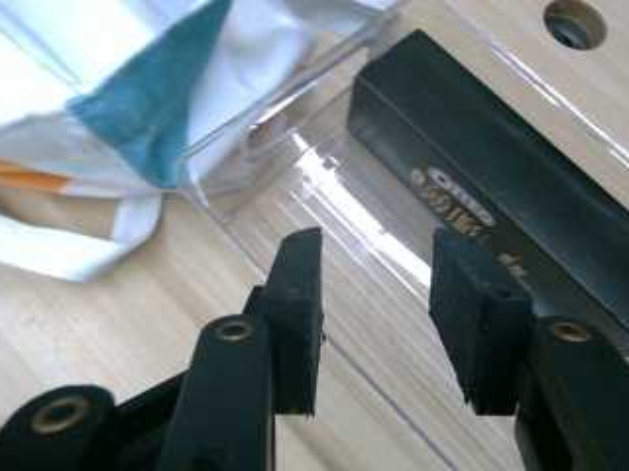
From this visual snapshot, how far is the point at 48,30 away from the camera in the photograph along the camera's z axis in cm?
27.9

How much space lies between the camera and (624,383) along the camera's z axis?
55 mm

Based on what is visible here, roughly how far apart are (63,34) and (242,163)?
159 mm

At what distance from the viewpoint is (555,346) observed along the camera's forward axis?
0.063 m

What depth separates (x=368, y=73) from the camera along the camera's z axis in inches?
8.36

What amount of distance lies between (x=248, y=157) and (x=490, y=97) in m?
0.128

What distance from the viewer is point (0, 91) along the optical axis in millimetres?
239

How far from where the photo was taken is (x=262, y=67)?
0.215 metres

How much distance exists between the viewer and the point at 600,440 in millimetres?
47

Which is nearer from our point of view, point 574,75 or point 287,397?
point 287,397

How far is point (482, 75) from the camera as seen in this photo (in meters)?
0.288

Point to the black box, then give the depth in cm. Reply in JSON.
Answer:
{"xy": [525, 207], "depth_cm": 19.2}

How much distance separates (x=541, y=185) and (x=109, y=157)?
191 mm

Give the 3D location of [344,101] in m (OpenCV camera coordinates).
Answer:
(0.020, -0.087, 0.275)

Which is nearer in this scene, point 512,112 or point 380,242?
point 512,112

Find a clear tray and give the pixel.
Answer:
(319, 197)

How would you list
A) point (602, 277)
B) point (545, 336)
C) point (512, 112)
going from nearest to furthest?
1. point (545, 336)
2. point (602, 277)
3. point (512, 112)

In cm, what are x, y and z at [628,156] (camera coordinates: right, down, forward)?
(20.9, -5.3, 27.0)

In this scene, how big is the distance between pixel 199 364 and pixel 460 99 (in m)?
0.191
